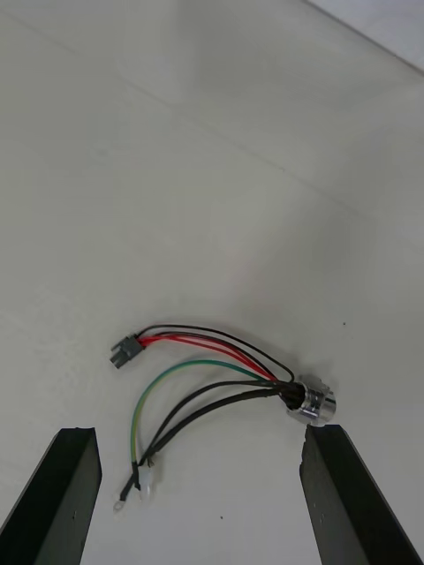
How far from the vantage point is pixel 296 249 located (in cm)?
27.6

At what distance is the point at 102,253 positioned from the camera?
26.3 cm

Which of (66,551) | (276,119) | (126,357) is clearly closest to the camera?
(66,551)

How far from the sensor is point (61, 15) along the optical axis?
268 millimetres

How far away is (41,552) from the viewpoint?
7.2 centimetres

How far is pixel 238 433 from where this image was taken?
10.45 inches

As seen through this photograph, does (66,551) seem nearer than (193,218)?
Yes

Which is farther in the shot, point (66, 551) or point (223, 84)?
point (223, 84)

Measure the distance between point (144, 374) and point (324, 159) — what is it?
223mm

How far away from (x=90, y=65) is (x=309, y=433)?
11.70 inches

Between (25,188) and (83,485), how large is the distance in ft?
0.76

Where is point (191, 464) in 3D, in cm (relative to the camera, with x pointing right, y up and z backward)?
(-1.4, -14.0, -26.1)

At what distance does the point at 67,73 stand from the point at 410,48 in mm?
279

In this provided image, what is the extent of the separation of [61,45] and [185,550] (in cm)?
40.0

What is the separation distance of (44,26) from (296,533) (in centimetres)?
44.1

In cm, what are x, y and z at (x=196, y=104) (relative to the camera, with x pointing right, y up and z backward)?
(-1.0, 14.1, -27.4)

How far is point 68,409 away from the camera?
25.6cm

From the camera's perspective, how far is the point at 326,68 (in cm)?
28.5

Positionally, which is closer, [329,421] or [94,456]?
[94,456]

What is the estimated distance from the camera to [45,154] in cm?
26.3

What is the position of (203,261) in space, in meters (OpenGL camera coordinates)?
(-0.004, 0.015, -0.269)

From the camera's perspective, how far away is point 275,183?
0.28 meters

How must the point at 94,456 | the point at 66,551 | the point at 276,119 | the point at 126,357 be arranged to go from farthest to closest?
the point at 276,119
the point at 126,357
the point at 94,456
the point at 66,551
